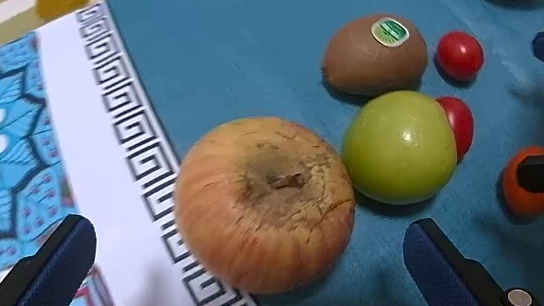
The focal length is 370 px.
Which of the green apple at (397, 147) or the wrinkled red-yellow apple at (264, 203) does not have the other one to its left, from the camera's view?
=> the wrinkled red-yellow apple
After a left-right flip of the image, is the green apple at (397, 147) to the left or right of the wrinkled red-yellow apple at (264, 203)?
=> left
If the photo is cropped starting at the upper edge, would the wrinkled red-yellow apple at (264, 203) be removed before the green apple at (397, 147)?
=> no
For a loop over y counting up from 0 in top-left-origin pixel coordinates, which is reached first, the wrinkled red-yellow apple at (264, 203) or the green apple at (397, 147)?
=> the green apple
